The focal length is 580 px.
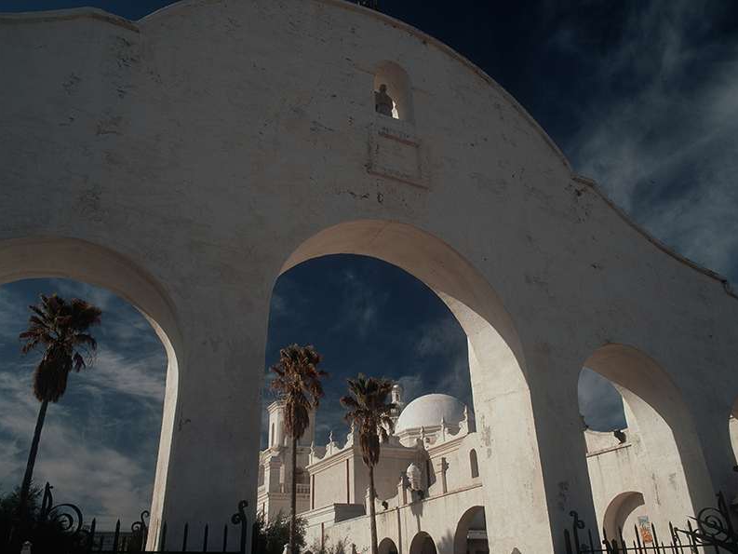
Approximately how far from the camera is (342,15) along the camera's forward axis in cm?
930

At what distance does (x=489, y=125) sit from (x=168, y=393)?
677 cm

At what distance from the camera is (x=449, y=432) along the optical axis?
35.9m

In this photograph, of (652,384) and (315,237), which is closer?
(315,237)

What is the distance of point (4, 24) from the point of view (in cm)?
661

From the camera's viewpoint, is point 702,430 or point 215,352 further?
point 702,430

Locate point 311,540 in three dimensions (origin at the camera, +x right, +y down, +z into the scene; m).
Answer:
(-2.89, 13.19, 29.21)

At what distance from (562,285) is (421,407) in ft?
126

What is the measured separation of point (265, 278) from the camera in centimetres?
656

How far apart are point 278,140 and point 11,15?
3.28 metres

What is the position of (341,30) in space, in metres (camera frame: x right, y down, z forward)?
(-0.44, -3.88, 9.18)

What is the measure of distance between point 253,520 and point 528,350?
437cm

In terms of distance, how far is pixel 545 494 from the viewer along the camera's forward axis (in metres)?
7.20

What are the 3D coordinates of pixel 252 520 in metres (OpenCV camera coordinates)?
(-1.10, 2.31, 5.52)

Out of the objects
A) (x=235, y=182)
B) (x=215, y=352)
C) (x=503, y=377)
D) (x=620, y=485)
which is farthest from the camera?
(x=620, y=485)

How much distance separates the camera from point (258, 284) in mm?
6458

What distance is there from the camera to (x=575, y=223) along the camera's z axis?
997 centimetres

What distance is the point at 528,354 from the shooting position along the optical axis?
26.5ft

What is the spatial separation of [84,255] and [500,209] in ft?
19.5

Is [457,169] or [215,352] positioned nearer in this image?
[215,352]

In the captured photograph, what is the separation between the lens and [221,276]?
20.7 ft

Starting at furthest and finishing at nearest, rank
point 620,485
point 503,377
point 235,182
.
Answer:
point 620,485 → point 503,377 → point 235,182

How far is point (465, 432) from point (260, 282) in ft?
89.7
